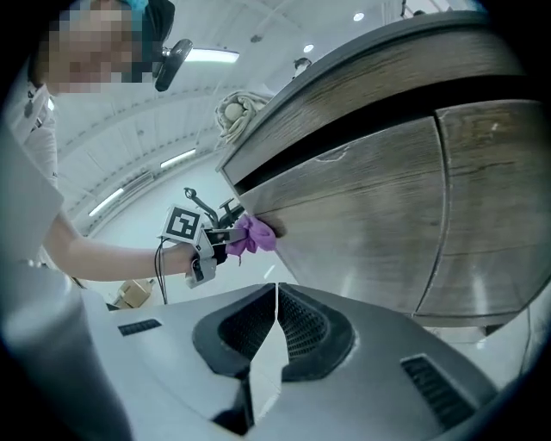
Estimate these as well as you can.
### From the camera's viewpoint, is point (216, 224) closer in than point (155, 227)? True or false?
true

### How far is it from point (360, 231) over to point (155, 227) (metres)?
The 3D distance between point (360, 231) and point (155, 227) comes to 5.03 m.

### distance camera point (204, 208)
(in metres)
The distance from the camera to point (204, 208) is 1.92 m.

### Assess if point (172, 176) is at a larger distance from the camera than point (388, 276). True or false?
true

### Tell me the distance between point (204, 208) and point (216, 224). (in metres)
The direct distance between point (204, 208) and point (216, 224) works out to 0.33 m.

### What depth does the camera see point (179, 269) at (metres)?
The camera is separated from point (179, 269) by 0.21 m.

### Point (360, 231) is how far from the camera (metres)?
Looking through the camera, point (360, 231) is about 0.19 m away.

